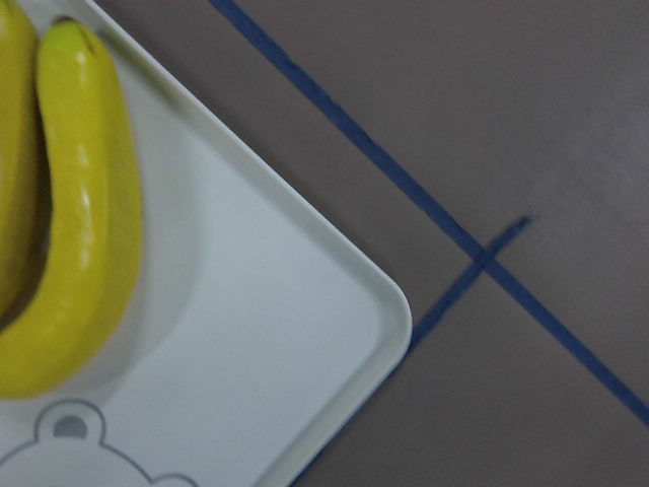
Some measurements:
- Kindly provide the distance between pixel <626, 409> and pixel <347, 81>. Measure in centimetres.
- 28.5 centimetres
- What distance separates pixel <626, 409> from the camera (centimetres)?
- 31.9 centimetres
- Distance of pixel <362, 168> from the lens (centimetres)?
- 27.2 centimetres
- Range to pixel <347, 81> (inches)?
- 10.5 inches
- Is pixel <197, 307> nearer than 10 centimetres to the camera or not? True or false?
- False
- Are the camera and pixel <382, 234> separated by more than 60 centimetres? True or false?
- False
